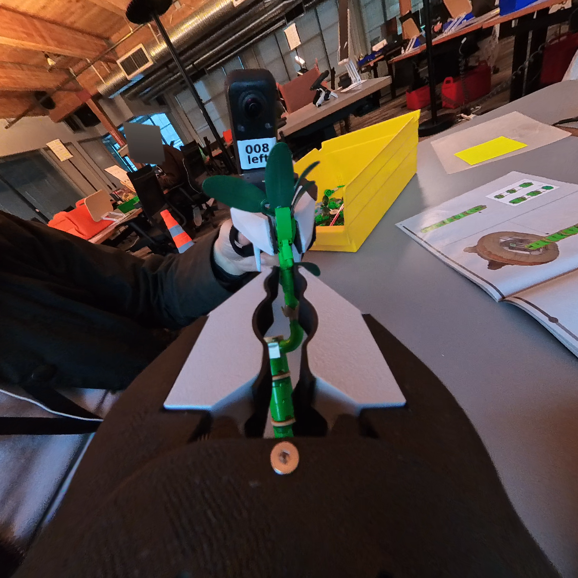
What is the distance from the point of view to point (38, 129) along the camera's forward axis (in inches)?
189.84

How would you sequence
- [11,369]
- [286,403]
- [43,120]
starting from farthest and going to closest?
[43,120] > [11,369] > [286,403]

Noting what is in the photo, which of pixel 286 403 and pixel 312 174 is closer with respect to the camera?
pixel 286 403

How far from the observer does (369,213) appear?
36.7cm

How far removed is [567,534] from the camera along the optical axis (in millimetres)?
117

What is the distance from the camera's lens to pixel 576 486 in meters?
0.127

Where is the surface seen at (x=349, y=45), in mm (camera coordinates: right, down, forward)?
(379, -1520, 1515)

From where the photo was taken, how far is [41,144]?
481.1 centimetres

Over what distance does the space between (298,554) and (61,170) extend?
7244 mm

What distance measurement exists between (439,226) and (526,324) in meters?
0.175

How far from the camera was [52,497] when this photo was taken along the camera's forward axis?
9.22 inches

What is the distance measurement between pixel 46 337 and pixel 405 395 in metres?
0.371

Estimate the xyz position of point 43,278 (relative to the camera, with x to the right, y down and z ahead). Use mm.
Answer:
(-315, -13, 311)

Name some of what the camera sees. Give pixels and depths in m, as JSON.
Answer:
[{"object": "open instruction booklet", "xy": [500, 243], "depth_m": 0.262}, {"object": "yellow bin", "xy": [375, 187], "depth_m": 0.359}, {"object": "leaves", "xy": [278, 181], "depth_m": 0.130}]

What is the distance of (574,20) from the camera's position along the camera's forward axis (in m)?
1.399

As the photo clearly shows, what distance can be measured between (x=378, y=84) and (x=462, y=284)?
1555 mm

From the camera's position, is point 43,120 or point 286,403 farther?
point 43,120

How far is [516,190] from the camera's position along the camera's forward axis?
0.318m
